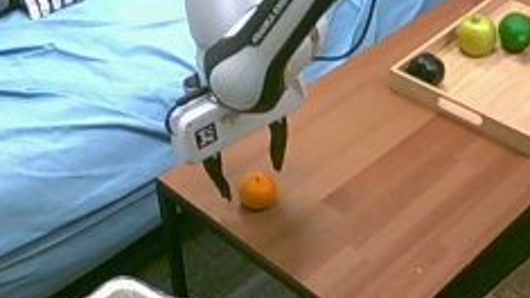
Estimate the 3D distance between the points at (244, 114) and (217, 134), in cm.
4.6
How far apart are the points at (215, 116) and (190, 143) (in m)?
0.047
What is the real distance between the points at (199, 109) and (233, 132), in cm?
6.8
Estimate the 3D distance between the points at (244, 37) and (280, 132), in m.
0.307
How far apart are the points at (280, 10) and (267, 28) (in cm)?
2.8
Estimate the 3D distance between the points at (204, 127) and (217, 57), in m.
0.184
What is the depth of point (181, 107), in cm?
114.1
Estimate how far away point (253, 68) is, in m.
0.989
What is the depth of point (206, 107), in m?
1.154
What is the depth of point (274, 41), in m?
0.970
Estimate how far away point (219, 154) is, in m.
1.207
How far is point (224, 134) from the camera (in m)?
1.188
